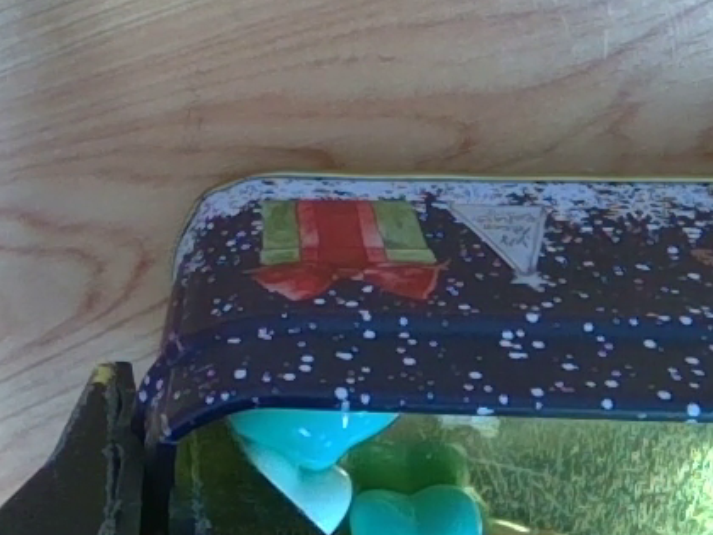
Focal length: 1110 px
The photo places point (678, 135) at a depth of 15.6 cm.
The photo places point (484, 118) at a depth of 15.2 cm.
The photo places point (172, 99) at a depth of 14.6 cm.
